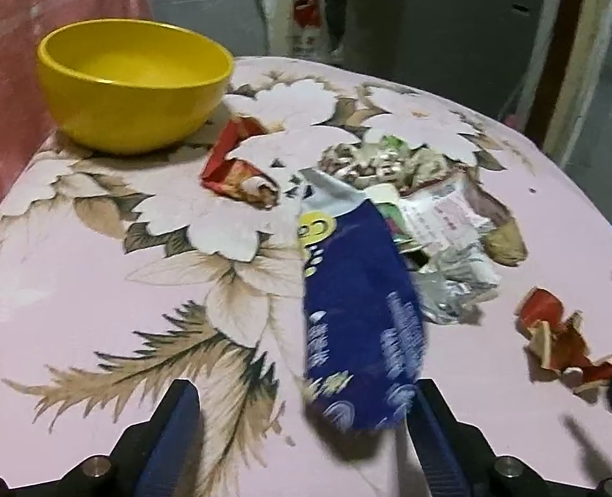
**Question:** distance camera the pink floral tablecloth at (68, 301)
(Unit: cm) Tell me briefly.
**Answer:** About 14.9 cm.

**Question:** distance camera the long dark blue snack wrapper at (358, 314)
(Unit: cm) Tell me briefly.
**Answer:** About 12.7 cm.

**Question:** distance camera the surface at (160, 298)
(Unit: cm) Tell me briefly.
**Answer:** About 16.0 cm.

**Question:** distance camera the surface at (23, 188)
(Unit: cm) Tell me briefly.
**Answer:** About 19.5 cm.

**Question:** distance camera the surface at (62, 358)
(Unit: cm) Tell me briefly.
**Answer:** About 13.1 cm.

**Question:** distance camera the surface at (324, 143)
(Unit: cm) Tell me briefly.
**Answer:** About 28.5 cm.

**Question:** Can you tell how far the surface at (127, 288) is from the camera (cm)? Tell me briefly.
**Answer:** Estimated at 16.1 cm.

